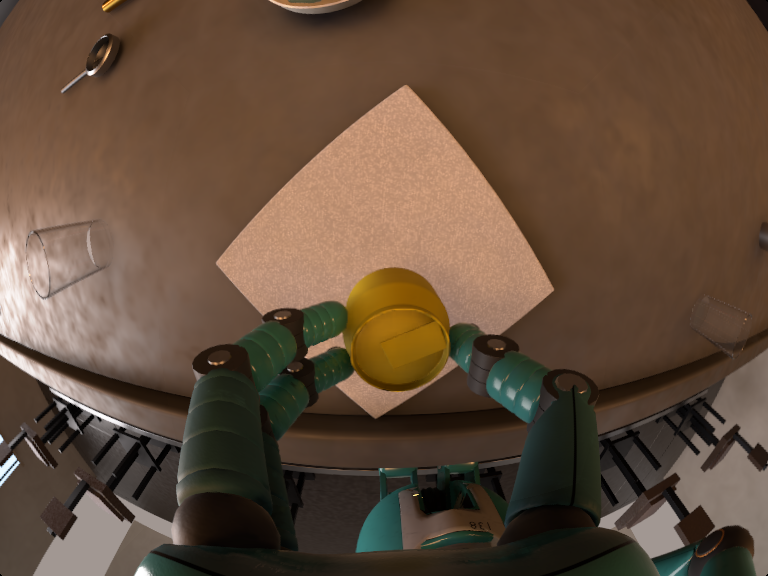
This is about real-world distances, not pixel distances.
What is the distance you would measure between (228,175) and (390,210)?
0.145m

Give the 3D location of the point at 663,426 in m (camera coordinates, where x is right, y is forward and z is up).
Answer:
(2.883, 1.714, -1.429)

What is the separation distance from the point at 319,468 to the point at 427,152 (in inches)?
59.68

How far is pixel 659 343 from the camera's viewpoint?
0.896ft

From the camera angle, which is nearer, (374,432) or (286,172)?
(286,172)

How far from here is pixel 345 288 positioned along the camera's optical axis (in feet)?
0.767

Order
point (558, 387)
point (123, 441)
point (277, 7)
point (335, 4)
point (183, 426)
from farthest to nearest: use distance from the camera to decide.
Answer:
point (123, 441), point (183, 426), point (277, 7), point (335, 4), point (558, 387)

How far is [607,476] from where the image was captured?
1882 millimetres

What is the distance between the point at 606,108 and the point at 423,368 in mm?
304

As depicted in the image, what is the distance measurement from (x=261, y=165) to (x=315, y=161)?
0.050 m

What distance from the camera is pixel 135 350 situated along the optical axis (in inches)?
10.60

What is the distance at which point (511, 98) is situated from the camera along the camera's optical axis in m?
0.192

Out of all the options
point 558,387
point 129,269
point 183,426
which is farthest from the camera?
point 183,426

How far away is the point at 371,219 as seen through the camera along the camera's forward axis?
0.217 metres

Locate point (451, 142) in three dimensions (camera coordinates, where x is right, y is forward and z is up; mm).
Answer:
(52, 197, 111)

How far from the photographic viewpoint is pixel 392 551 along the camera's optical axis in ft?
0.094

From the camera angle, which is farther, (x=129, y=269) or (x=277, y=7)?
(x=129, y=269)

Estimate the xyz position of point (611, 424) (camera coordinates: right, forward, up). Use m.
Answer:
(0.304, 0.270, -0.182)

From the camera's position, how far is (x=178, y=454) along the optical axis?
1665 mm

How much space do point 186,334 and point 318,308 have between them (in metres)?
0.244

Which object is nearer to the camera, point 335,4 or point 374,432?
point 335,4

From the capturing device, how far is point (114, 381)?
0.920 ft

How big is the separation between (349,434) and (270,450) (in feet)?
0.703
